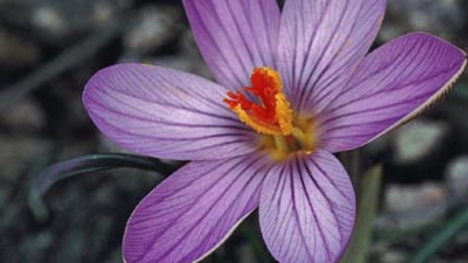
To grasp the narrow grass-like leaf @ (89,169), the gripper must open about 2 mm.
